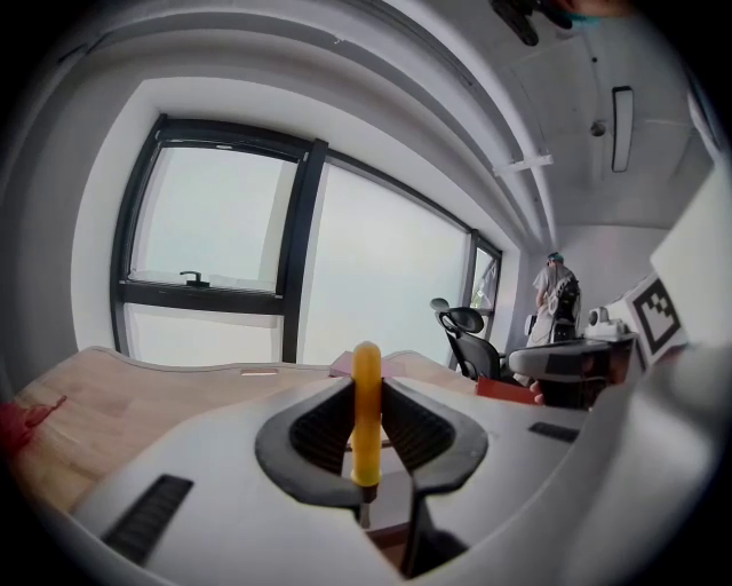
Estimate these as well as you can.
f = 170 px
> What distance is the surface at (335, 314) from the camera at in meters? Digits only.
1.04
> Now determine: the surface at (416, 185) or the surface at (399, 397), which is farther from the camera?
surface at (416, 185)
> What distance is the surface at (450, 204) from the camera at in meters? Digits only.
1.25
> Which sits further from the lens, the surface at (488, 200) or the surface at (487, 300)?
surface at (487, 300)
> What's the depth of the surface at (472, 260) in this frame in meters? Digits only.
1.63
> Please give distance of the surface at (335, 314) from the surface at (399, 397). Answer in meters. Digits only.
0.98
